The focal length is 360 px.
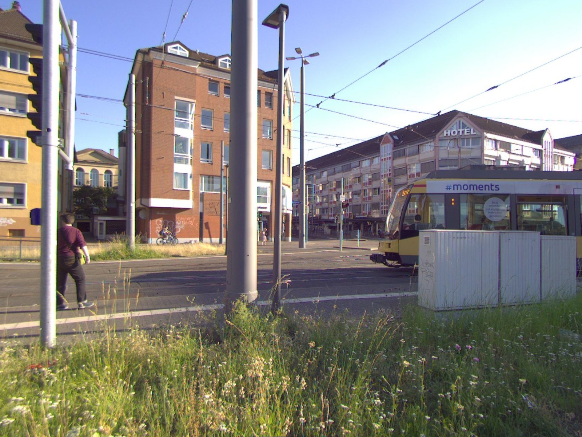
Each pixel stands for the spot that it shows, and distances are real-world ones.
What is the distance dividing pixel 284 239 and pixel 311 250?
18.5 metres

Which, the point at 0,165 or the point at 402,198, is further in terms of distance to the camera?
the point at 0,165

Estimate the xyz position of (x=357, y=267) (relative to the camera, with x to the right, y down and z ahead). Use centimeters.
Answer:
(231, 163, 1257)

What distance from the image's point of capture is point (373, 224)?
13.3 meters

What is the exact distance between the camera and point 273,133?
542 centimetres

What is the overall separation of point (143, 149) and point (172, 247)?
16025 millimetres

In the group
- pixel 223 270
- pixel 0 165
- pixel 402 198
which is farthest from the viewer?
pixel 0 165

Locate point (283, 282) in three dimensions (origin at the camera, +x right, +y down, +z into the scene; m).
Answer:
(-0.18, 1.52, 8.90)

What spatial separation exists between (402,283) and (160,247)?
15.7 meters

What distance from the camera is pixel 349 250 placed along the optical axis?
21.0 m

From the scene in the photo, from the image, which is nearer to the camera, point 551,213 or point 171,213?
point 551,213

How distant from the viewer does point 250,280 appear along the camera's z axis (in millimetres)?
8929

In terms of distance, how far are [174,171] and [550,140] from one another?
251 ft

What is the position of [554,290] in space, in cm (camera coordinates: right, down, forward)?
(422, 110, 576)

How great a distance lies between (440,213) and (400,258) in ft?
6.05

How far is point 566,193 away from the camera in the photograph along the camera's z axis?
37.7 ft

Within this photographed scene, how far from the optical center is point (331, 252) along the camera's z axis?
19.3 meters

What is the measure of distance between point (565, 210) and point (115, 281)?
528 inches

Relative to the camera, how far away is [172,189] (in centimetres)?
3323

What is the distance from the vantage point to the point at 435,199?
1138cm

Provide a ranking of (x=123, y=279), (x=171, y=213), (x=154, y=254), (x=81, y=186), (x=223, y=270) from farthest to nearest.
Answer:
(x=81, y=186)
(x=171, y=213)
(x=154, y=254)
(x=123, y=279)
(x=223, y=270)

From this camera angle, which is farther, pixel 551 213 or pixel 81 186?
pixel 81 186

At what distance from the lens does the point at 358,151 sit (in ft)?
262
